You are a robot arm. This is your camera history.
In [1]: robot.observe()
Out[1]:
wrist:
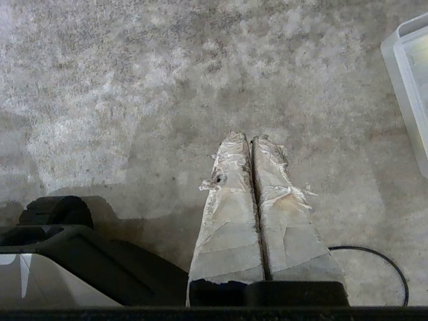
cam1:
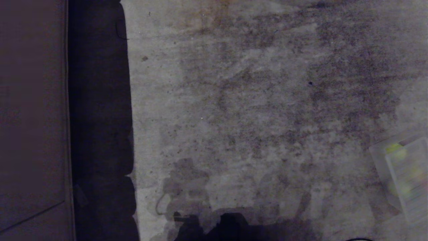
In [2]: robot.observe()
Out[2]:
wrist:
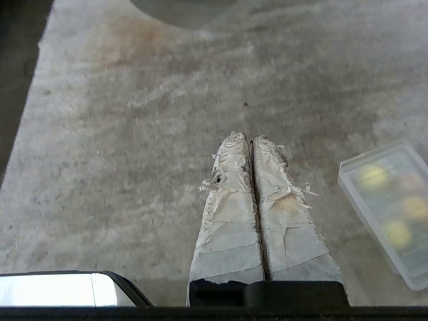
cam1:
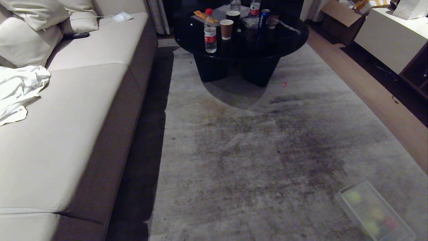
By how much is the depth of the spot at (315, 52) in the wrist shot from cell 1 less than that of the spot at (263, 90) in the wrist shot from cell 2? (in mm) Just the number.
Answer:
397
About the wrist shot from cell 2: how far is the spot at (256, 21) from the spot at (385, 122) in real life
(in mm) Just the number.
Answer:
561
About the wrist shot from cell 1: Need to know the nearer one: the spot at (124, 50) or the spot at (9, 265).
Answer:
spot at (9, 265)
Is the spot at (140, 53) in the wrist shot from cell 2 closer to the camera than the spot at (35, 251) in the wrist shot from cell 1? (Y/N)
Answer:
N
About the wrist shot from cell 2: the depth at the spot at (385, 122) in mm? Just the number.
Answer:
766
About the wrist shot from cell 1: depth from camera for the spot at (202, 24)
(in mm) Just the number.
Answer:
486
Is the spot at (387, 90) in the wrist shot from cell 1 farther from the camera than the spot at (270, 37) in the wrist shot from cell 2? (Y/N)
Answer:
N
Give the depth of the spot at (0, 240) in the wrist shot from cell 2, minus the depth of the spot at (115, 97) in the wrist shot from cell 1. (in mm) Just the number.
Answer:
236
